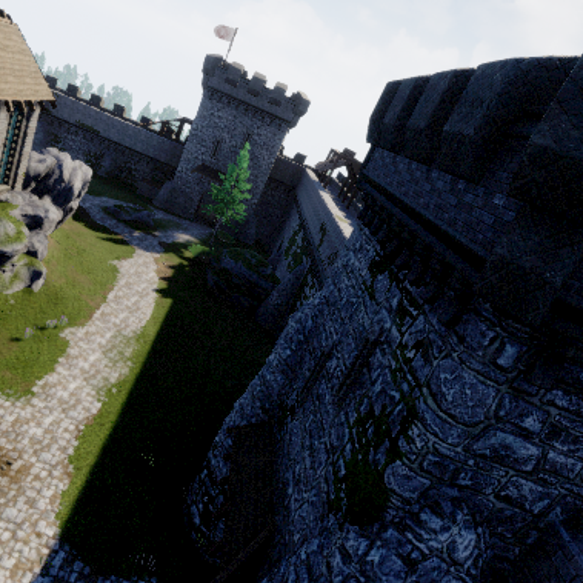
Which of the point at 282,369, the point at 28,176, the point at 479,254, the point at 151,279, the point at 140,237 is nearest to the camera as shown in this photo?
the point at 479,254

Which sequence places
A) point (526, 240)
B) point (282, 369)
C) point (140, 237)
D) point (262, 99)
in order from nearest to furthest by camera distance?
1. point (526, 240)
2. point (282, 369)
3. point (140, 237)
4. point (262, 99)

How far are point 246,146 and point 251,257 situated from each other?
39.7 ft

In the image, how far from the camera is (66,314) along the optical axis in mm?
26952

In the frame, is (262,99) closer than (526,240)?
No

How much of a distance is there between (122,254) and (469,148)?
113 feet

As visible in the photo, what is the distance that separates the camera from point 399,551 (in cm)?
814

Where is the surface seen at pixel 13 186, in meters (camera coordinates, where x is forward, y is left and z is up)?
(28.37, 16.92, 6.32)

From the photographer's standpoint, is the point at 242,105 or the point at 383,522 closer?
the point at 383,522

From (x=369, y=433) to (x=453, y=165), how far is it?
503 centimetres

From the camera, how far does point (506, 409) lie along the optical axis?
7.72 meters

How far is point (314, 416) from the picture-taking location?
1275cm

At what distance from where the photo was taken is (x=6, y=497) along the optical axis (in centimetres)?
1549

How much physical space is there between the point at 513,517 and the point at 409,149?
24.6 ft

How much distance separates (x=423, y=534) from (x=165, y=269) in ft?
114

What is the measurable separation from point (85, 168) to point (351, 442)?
3149 centimetres

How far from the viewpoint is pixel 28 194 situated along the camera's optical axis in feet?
95.3

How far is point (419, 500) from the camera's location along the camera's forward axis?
8275mm

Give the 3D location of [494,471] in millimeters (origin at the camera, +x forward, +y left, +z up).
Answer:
(8116, -3170, -2866)

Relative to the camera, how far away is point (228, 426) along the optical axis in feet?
59.9

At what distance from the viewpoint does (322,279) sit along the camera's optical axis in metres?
29.4

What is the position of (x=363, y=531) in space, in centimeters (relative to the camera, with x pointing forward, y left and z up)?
(858, -121, -416)

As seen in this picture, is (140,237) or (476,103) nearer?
(476,103)
